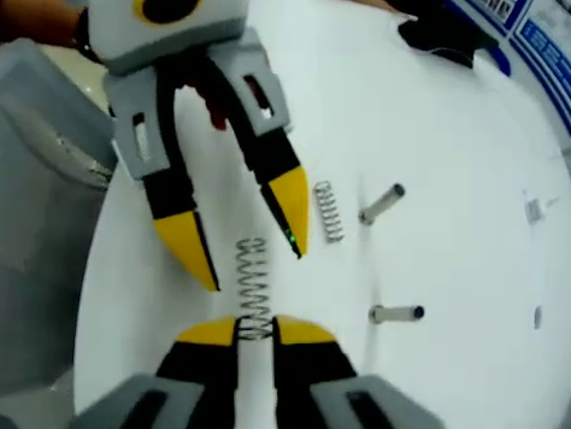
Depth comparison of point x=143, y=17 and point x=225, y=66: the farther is point x=225, y=66.
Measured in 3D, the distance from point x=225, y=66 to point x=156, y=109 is 4.2 centimetres.
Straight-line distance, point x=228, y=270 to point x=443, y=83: 46.0 centimetres.
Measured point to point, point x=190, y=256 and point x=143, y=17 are 11.1 centimetres apart.
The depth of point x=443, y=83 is 34.8 centimetres.
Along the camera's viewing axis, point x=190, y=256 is 11.8 centimetres out.
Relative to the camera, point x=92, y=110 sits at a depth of 17.0 centimetres.
